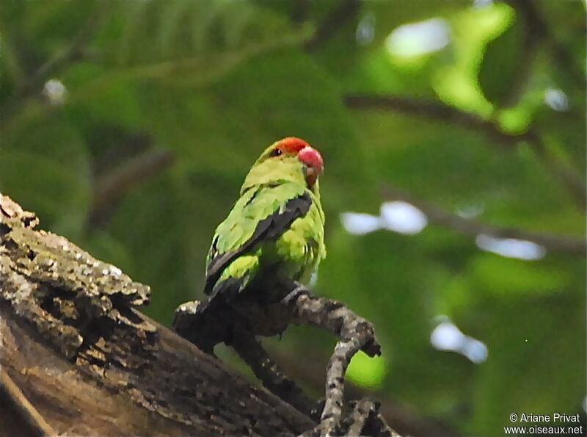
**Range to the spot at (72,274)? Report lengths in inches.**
Roughly 24in.

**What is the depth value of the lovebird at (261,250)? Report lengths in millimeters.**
I'd say 709mm.

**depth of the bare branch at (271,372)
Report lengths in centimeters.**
63cm, roughly.

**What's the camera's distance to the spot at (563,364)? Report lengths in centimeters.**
That's 106cm.

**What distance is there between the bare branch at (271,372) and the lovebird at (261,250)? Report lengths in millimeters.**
roughly 100mm

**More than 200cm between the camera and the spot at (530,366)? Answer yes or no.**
No

